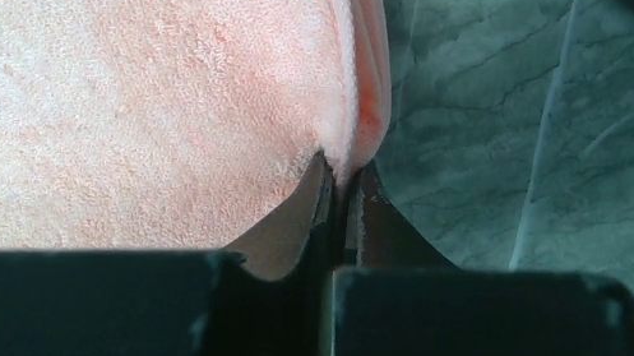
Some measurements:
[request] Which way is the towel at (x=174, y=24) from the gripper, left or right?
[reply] Hmm, left.
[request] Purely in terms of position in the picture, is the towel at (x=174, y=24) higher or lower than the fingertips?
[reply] In the picture, the towel at (x=174, y=24) appears higher than the fingertips.
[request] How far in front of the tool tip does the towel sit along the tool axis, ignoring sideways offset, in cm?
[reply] 2.0 centimeters from the fingertips.
